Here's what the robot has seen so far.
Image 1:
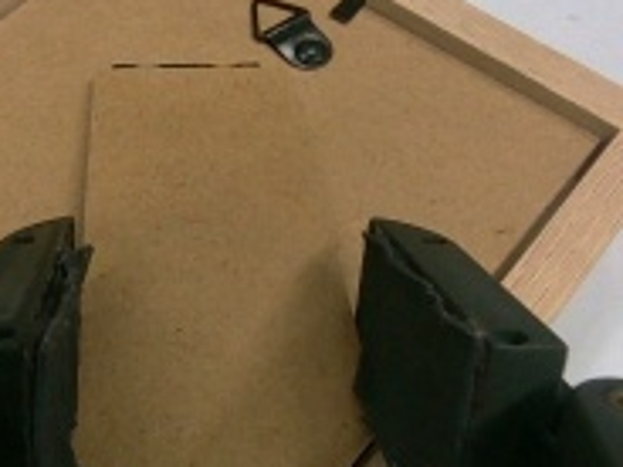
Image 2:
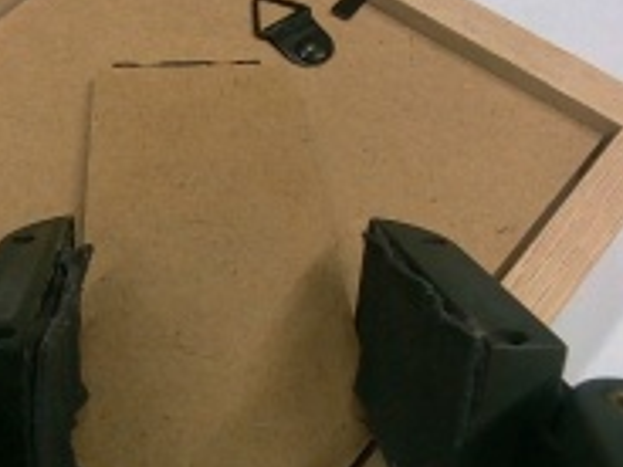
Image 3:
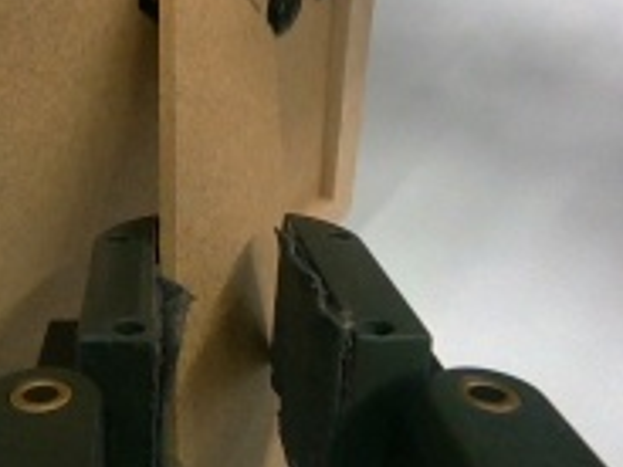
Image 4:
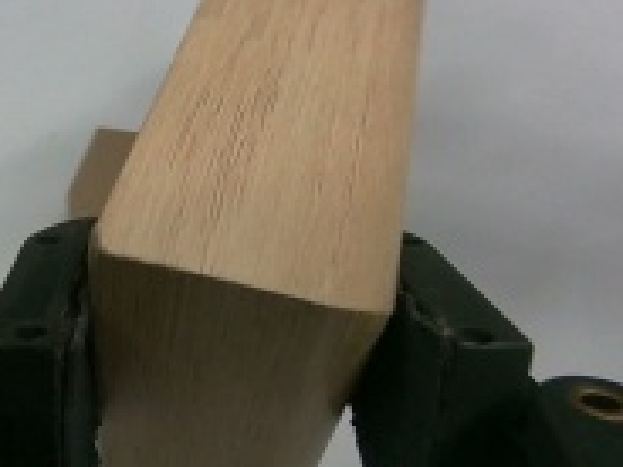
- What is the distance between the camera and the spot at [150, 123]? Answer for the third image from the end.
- 111 mm
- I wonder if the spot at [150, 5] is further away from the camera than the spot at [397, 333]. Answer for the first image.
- yes
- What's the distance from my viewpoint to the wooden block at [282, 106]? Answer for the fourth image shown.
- 92 mm
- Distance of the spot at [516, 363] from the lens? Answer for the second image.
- 72 mm
